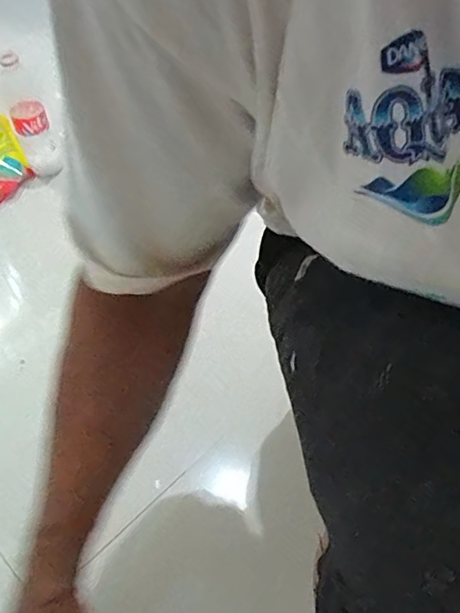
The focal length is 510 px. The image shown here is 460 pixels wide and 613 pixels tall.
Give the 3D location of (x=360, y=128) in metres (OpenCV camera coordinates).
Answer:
(0.042, -0.057, 0.167)

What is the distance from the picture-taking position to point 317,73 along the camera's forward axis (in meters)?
0.166

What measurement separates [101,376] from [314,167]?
0.264m

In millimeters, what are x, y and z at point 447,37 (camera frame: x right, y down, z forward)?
(65, -80, 156)

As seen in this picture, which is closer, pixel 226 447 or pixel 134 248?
pixel 134 248

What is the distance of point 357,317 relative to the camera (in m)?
0.298

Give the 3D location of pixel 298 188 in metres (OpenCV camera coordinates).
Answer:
(0.028, -0.049, 0.214)

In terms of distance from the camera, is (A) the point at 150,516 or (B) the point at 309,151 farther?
(A) the point at 150,516

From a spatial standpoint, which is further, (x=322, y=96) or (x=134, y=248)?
(x=134, y=248)

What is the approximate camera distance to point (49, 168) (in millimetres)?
998

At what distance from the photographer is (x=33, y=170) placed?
0.994 meters

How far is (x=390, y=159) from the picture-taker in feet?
0.544

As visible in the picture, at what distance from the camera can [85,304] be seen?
38.0cm

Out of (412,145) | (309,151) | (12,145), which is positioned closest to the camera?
(412,145)

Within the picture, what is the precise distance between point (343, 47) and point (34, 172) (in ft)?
3.153

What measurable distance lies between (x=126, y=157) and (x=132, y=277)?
0.080m

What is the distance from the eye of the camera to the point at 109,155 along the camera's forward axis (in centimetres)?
23.1

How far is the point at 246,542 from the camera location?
1.961 feet

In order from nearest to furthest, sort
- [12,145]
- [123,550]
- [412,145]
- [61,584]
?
1. [412,145]
2. [61,584]
3. [123,550]
4. [12,145]

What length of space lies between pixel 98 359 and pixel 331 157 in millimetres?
267

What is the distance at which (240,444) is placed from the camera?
25.10 inches

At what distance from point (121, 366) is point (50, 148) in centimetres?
72.4

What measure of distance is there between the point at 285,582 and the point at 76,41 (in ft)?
1.896
